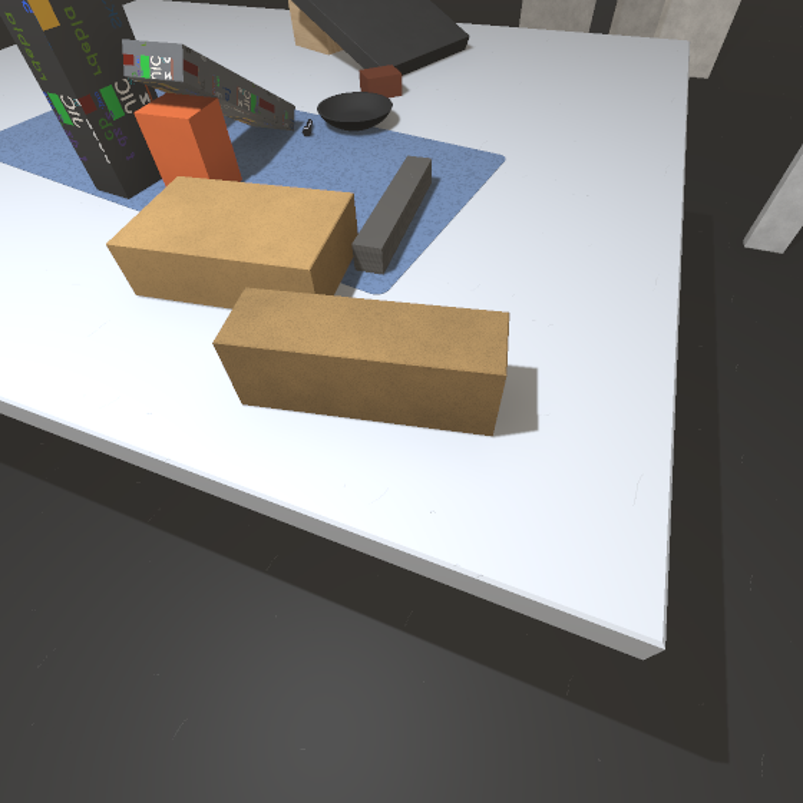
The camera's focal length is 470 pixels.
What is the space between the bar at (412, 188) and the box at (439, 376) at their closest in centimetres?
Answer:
9.3
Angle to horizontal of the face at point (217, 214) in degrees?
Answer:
0
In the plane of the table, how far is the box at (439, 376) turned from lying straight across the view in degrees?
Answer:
10
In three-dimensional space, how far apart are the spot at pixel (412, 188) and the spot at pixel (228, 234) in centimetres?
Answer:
16.4
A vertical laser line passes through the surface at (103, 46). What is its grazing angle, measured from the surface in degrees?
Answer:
0
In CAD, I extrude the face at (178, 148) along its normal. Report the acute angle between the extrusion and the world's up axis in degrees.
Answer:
90
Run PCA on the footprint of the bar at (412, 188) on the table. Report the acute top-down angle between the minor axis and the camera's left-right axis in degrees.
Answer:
19
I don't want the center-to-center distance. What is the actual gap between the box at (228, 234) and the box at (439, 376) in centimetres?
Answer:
3.3
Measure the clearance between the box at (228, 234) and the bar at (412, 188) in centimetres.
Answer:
0.6
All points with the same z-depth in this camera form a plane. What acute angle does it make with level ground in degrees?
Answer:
38
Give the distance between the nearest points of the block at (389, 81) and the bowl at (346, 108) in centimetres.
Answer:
2.5
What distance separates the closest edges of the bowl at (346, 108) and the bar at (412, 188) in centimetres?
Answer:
10.5
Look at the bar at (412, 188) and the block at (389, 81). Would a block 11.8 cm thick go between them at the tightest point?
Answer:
Yep
